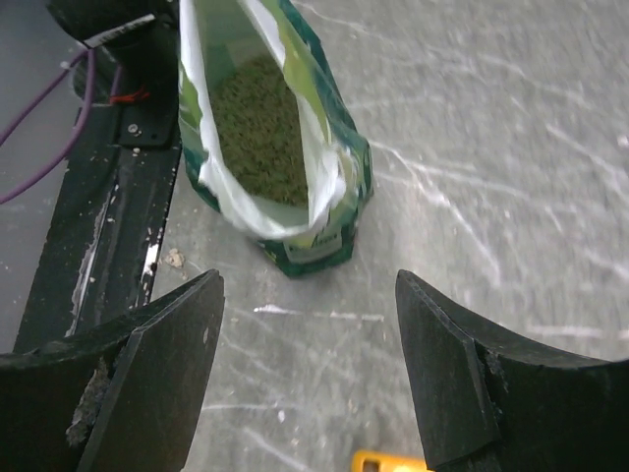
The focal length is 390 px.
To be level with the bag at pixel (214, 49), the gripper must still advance 21.6 cm.
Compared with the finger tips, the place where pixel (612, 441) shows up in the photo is lower.
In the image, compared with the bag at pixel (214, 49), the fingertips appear lower.
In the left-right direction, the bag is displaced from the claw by 7.9 cm to the left.
